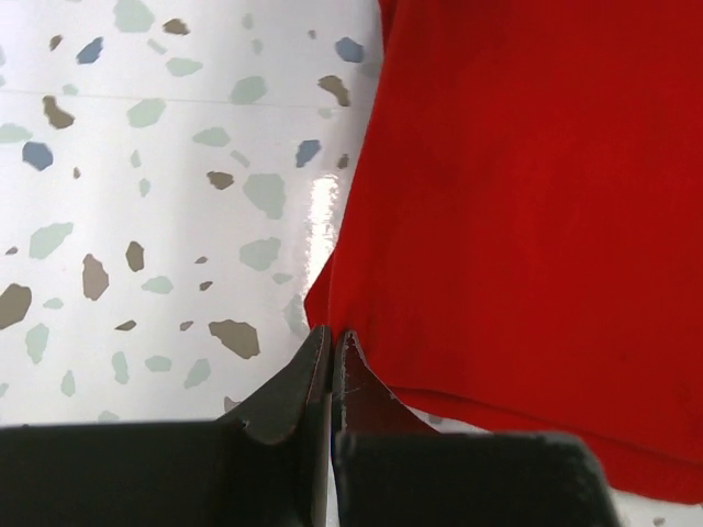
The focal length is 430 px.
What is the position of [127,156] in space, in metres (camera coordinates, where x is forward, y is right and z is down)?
(0.200, -0.109, -0.052)

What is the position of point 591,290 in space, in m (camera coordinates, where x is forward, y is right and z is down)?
(0.186, 0.102, 0.010)

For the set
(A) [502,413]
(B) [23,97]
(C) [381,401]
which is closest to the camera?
(C) [381,401]

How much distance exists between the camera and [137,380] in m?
0.19

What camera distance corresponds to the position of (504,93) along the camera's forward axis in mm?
193

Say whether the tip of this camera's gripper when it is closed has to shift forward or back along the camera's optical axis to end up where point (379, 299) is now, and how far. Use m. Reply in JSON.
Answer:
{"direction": "forward", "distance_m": 0.036}

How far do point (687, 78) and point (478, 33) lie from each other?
97mm

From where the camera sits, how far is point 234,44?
21.0 cm

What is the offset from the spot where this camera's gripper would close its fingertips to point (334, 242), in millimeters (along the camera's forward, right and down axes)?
(50, -3, -36)

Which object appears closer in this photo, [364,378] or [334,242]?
[364,378]

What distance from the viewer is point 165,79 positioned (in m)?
0.21

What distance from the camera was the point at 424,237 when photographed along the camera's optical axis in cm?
18.8

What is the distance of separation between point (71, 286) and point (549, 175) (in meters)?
0.22

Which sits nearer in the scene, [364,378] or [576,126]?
[364,378]

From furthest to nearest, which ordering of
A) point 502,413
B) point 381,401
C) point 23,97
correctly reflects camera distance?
1. point 23,97
2. point 502,413
3. point 381,401

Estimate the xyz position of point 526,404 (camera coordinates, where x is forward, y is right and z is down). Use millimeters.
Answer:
(181, 71, 58)

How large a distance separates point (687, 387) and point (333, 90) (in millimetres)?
207

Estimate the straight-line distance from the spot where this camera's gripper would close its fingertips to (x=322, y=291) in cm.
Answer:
4.7

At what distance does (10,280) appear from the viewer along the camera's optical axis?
0.19 metres

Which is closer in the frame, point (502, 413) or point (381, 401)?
point (381, 401)

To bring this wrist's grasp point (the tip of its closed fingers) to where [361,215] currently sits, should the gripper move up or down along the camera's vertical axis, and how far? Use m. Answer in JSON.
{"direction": "up", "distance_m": 0.047}

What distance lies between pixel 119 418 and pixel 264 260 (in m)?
0.09

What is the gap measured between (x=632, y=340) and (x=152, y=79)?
252 millimetres

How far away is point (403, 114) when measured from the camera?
0.630 feet

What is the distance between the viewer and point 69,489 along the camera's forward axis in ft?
0.10

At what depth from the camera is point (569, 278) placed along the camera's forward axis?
18.6cm

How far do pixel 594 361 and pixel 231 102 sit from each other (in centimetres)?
20.4
